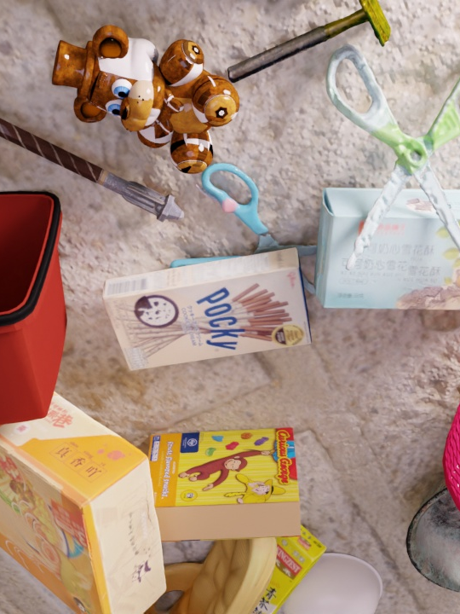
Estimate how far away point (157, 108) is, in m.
0.471
